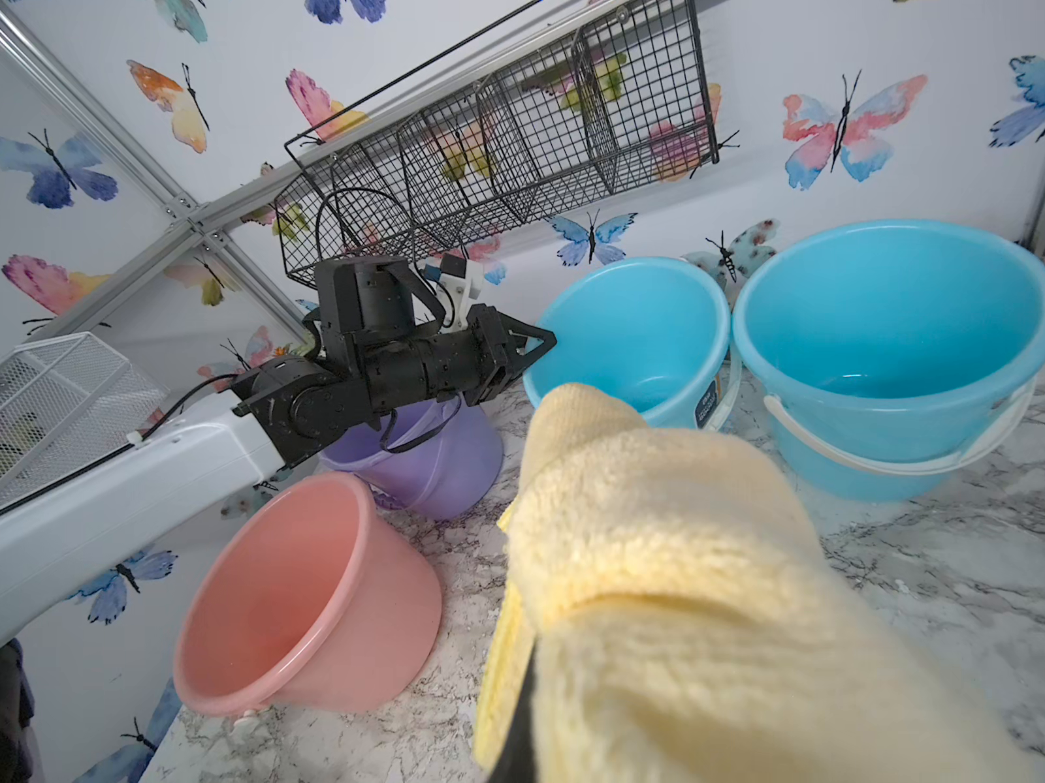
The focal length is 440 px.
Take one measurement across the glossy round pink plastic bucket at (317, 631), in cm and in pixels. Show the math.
Physical span ≈ 22.2 cm
Edges: (232, 540), (366, 710)
Apparent span = √((366 - 232)² + (710 - 540)²) = 216 px
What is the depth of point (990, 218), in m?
0.557
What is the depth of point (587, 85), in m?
0.510
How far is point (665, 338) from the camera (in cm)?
53.6
